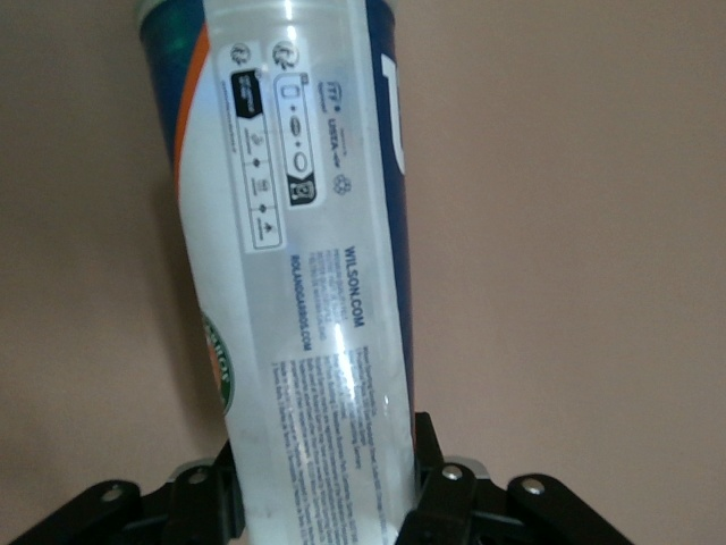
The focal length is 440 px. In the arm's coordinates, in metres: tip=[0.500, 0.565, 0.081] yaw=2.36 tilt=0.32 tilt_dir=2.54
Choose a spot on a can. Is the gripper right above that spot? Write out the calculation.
Can: at (276, 91)
Going straight down, the gripper lands at: (336, 434)
Offset right in the image ≈ -0.026 m
Offset up in the image ≈ 0.103 m
Image right, in the arm's axes = (cos(yaw), sin(yaw)) = (cos(2.36), sin(2.36)) = (-0.710, 0.704)
Image up, in the arm's axes = (-sin(yaw), cos(yaw)) = (-0.704, -0.710)
Move = offset right * image right + offset up * image up = -0.026 * (-0.710, 0.704) + 0.103 * (-0.704, -0.710) = (-0.054, -0.091) m
New position = tip + move = (0.500, 0.565) + (-0.054, -0.091) = (0.446, 0.474) m
Length of the move = sqrt((-0.054)^2 + (-0.091)^2) = 0.106 m
Lined up (within 0.02 m)? 0.106 >= 0.02, so no
